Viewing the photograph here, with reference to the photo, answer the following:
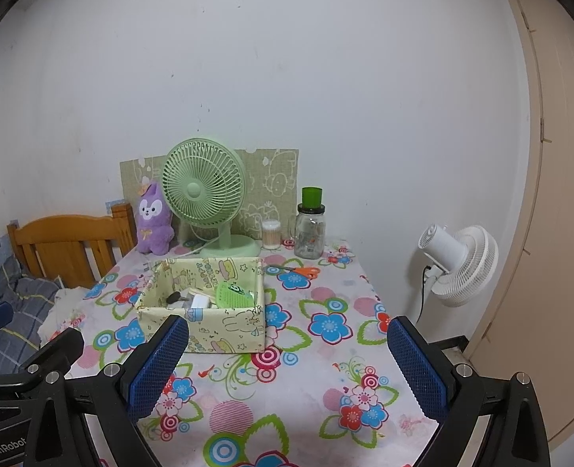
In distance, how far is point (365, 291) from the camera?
0.519 m

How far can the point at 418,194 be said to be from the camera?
2.474 feet

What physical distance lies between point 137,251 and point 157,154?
1.048 feet

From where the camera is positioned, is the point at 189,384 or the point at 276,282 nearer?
the point at 189,384

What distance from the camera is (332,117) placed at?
0.658m

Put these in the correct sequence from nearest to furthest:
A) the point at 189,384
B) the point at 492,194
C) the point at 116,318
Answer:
1. the point at 189,384
2. the point at 116,318
3. the point at 492,194

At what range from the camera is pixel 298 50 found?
1.870 feet

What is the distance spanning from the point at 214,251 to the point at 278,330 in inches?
13.01

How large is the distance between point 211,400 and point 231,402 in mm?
29

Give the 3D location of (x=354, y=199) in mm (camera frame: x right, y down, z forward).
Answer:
(215, -111, 755)

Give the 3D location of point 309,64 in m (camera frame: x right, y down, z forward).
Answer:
(0.066, -0.499, 0.590)

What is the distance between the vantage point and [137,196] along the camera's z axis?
712 millimetres

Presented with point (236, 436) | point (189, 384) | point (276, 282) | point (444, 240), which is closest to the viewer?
point (236, 436)

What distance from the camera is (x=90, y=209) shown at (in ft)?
2.321

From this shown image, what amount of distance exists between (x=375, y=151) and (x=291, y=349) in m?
0.620

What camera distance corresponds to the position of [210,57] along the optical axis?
563mm

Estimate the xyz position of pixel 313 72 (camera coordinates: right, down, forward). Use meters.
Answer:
(0.076, -0.473, 0.602)

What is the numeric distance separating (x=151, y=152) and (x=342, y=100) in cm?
60.9

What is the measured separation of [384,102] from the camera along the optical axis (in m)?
0.639

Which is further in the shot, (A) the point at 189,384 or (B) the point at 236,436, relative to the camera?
(A) the point at 189,384

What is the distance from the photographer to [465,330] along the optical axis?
3.498ft

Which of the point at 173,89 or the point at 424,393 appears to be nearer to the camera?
the point at 424,393

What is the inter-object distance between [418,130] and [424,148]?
6.6cm
